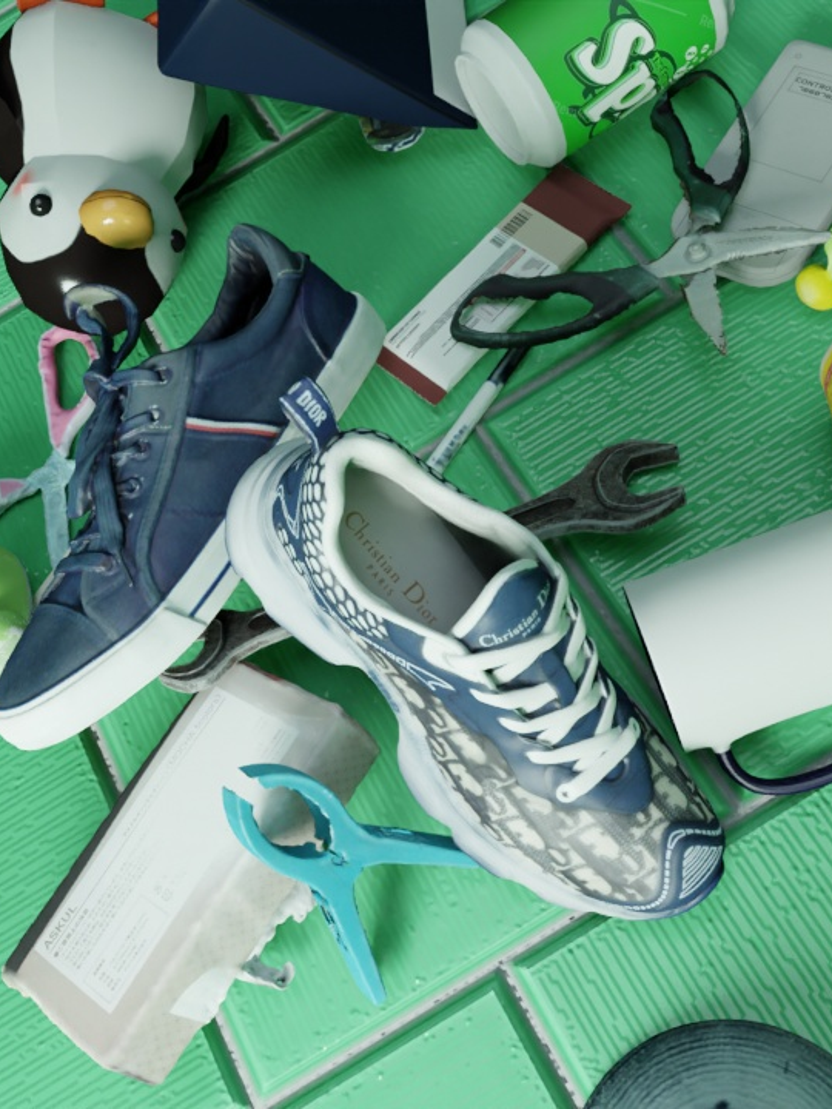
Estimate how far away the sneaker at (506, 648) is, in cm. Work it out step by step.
Opposite edges: (284, 395), (691, 908)
Real size parallel to the image plane: about 26.6 cm
Size in pixels = sqrt((691 - 284)^2 + (908 - 395)^2) = 655 px
Focal length: about 1410 px
Depth = focal length * real size / size in pixels = 1410 * 26.6 / 655 = 57.3 cm
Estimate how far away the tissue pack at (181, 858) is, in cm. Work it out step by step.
Opposite edges: (333, 702), (89, 1056)
Real size parallel to the image plane: about 19.7 cm
Size in pixels = sqrt((333 - 89)^2 + (1056 - 702)^2) = 430 px
Depth = focal length * real size / size in pixels = 1410 * 19.7 / 430 = 64.6 cm
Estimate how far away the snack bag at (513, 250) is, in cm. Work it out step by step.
Opposite edges: (595, 184), (399, 381)
Real size parallel to the image plane: about 15.2 cm
Size in pixels = sqrt((595 - 399)^2 + (381 - 184)^2) = 278 px
Depth = focal length * real size / size in pixels = 1410 * 15.2 / 278 = 77.1 cm
